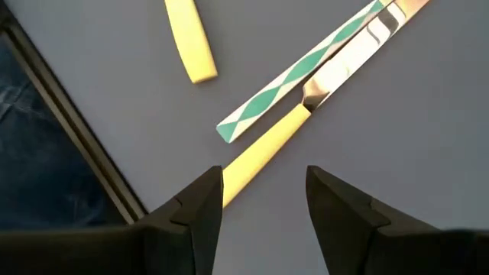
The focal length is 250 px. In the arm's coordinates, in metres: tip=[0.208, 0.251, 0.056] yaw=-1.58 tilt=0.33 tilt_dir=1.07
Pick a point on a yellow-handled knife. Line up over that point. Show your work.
Yellow-handled knife: pixel (263, 149)
Spot straight below the gripper: (284, 149)
Error right in the image ≈ -0.013 m
Error up in the image ≈ 0.001 m
Image right, in the arm's axes = (cos(yaw), sin(yaw)) = (cos(-1.58), sin(-1.58)) = (-0.009, -1.000)
Image up, in the arm's axes = (-sin(yaw), cos(yaw)) = (1.000, -0.009)
Move = error right × image right + error up × image up = -0.013 × (-0.009, -1.000) + 0.001 × (1.000, -0.009) = (0.001, 0.013) m
Goal = tip + move = (0.208, 0.251) + (0.001, 0.013) = (0.209, 0.264) m
Length of the move = √(0.001² + 0.013²) = 0.013 m
Lined up before moving (within 0.02 m)? 0.013 < 0.02, so yes
